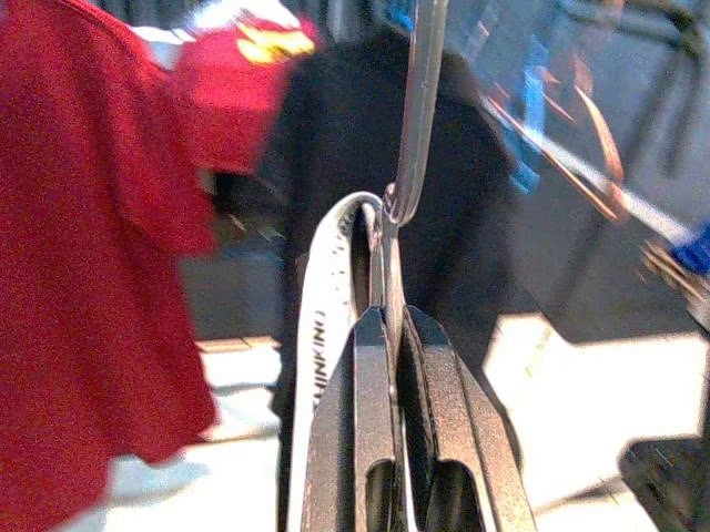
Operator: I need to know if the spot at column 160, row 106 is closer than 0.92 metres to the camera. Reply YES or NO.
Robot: YES.
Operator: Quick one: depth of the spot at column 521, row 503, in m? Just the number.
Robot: 0.060
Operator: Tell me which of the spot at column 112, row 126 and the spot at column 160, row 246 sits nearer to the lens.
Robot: spot at column 112, row 126
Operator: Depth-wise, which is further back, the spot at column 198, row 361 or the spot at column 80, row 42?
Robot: spot at column 198, row 361
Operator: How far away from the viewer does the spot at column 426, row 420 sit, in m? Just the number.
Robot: 0.072
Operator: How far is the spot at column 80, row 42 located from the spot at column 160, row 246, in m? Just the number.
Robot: 0.247
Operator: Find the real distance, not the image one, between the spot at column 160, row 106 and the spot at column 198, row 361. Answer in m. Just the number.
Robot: 0.413
